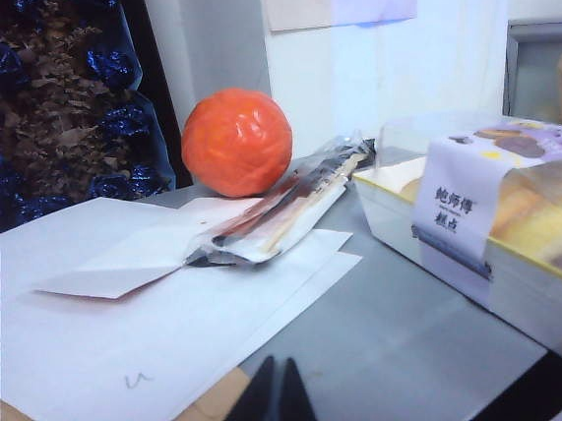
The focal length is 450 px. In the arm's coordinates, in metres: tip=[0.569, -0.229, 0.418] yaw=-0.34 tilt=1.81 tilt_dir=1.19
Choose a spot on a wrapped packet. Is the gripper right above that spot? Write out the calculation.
Wrapped packet: at (286, 209)
Spot straight below the gripper: below the picture
Error right in the picture ≈ -0.016 m
Error up in the picture ≈ 0.176 m
Picture right, in the arm's axes = (cos(yaw), sin(yaw)) = (cos(-0.34), sin(-0.34)) = (0.943, -0.333)
Picture up, in the arm's axes = (-sin(yaw), cos(yaw)) = (0.333, 0.943)
Move = error right * picture right + error up * picture up = -0.016 * (0.943, -0.333) + 0.176 * (0.333, 0.943) = (0.044, 0.171) m
New position = tip + move = (0.569, -0.229) + (0.044, 0.171) = (0.613, -0.058) m
Length of the move = sqrt(0.044^2 + 0.171^2) = 0.177 m
Lined up (within 0.02 m)? 0.177 >= 0.02, so no
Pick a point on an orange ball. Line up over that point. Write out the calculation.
Orange ball: at (237, 141)
Spot straight below the gripper: below the picture
Error right in the picture ≈ -0.044 m
Error up in the picture ≈ 0.200 m
Picture right, in the arm's axes = (cos(yaw), sin(yaw)) = (cos(-0.34), sin(-0.34)) = (0.943, -0.333)
Picture up, in the arm's axes = (-sin(yaw), cos(yaw)) = (0.333, 0.943)
Move = error right * picture right + error up * picture up = -0.044 * (0.943, -0.333) + 0.200 * (0.333, 0.943) = (0.025, 0.203) m
New position = tip + move = (0.569, -0.229) + (0.025, 0.203) = (0.594, -0.026) m
Length of the move = sqrt(0.025^2 + 0.203^2) = 0.205 m
Lined up to begin with (within 0.02 m)? 0.205 >= 0.02, so no
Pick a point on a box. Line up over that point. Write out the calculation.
Box: at (502, 234)
Spot straight below the gripper: below the picture
Error right in the picture ≈ 0.072 m
Error up in the picture ≈ 0.068 m
Picture right, in the arm's axes = (cos(yaw), sin(yaw)) = (cos(-0.34), sin(-0.34)) = (0.943, -0.333)
Picture up, in the arm's axes = (-sin(yaw), cos(yaw)) = (0.333, 0.943)
Move = error right * picture right + error up * picture up = 0.072 * (0.943, -0.333) + 0.068 * (0.333, 0.943) = (0.091, 0.040) m
New position = tip + move = (0.569, -0.229) + (0.091, 0.040) = (0.660, -0.189) m
Length of the move = sqrt(0.091^2 + 0.040^2) = 0.099 m
Lined up to begin with (within 0.02 m)? 0.099 >= 0.02, so no
